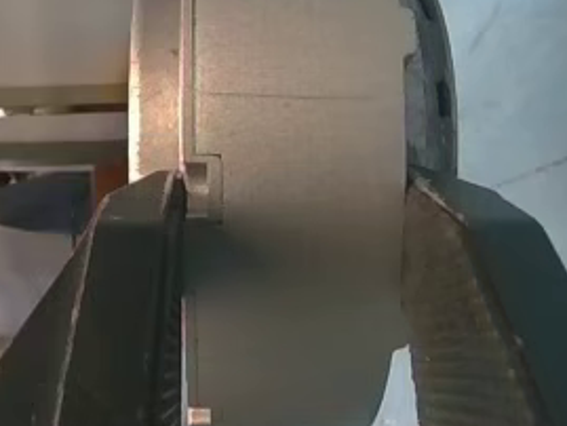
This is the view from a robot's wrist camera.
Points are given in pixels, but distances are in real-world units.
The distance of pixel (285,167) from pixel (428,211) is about 1.6 cm.
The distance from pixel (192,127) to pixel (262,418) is 4.1 cm.
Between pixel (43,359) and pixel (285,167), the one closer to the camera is pixel (43,359).
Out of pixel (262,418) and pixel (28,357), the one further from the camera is pixel (262,418).
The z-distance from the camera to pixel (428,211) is 8.7 cm.
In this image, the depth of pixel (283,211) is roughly 9.3 cm.
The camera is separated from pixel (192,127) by 9.2 cm.
